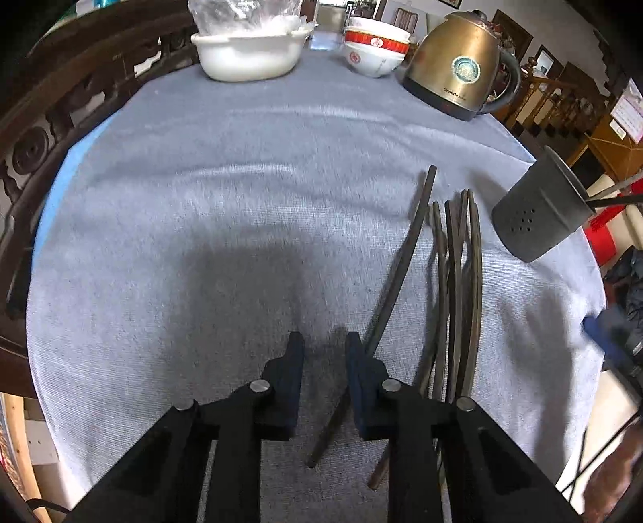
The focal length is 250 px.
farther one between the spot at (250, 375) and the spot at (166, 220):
The spot at (166, 220).
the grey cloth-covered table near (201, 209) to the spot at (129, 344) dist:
10.4 cm.
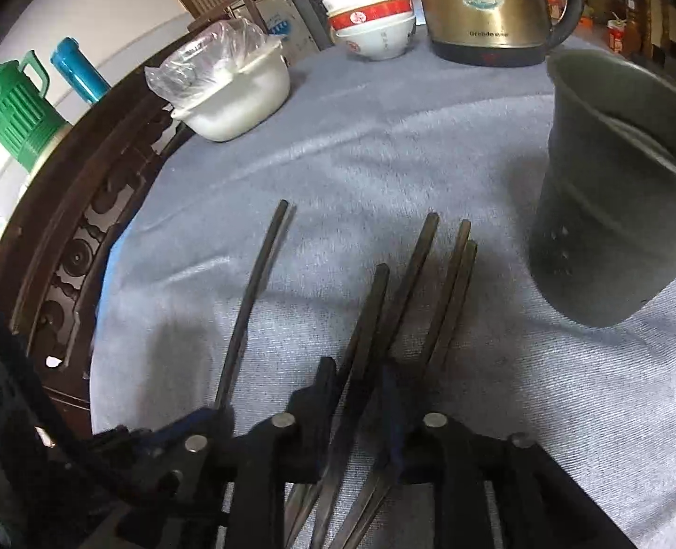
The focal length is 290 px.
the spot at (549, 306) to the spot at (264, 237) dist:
19.2 cm.
